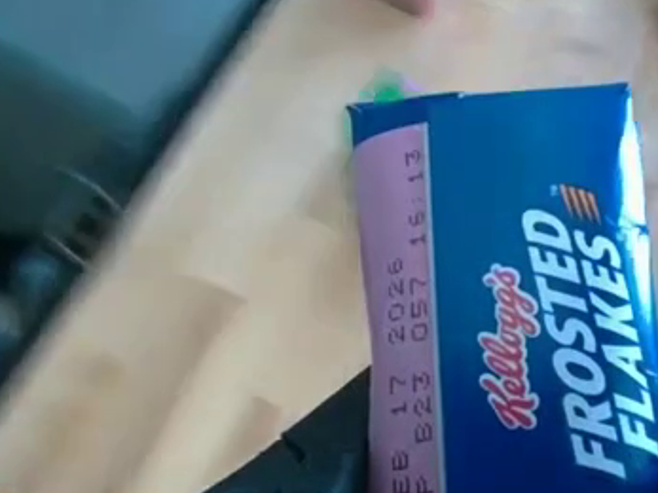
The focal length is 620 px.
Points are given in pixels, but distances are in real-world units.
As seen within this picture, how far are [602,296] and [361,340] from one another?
0.35m

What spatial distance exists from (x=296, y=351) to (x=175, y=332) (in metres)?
0.08

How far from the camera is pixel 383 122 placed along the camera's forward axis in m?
0.09

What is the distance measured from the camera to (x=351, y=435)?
0.243 feet

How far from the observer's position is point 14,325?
43.0 centimetres

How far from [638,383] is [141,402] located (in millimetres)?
379

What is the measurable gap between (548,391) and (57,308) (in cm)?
41.7

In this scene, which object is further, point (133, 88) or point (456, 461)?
point (133, 88)

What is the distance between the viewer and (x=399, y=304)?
0.253 ft

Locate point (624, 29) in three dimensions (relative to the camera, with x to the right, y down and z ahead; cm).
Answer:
(25.7, -19.0, 50.9)

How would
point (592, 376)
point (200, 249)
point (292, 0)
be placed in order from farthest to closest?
point (292, 0)
point (200, 249)
point (592, 376)

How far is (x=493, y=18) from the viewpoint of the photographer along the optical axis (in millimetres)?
520

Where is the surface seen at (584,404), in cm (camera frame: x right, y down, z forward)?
(2.9, 1.8, 6.5)

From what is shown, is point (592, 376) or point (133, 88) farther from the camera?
point (133, 88)

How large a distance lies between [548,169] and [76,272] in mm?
417

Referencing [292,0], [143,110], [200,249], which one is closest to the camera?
[200,249]

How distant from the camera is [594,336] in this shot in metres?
0.07

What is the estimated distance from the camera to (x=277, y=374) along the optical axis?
1.330 ft

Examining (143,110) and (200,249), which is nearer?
(200,249)

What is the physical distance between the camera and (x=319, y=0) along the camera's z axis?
0.54 metres

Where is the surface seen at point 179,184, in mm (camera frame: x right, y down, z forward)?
(-103, -43, 468)

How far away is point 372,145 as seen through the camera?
0.280 feet

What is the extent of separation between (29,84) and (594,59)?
0.44 m
